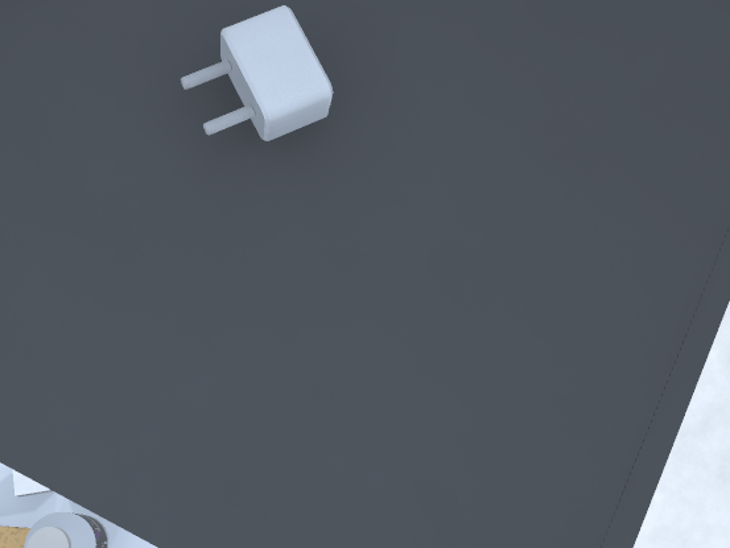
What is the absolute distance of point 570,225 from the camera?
13.46 inches

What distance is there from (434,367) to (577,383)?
50mm

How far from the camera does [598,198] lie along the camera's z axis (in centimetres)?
34.6

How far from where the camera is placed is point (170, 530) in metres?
0.293

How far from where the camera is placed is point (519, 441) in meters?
0.317

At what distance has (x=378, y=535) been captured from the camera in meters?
0.302

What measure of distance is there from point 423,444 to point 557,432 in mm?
47

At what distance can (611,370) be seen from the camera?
0.329 m

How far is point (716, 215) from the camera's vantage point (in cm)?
35.1

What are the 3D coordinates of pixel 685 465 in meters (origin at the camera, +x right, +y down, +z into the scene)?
(0.585, 0.350, 1.725)

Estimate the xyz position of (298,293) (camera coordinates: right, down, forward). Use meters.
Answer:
(-0.023, 0.007, 0.321)

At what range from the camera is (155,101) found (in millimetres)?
333

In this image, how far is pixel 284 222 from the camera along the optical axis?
12.87 inches

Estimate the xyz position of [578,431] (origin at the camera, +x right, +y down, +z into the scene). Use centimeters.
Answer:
(7.3, 5.4, 32.1)
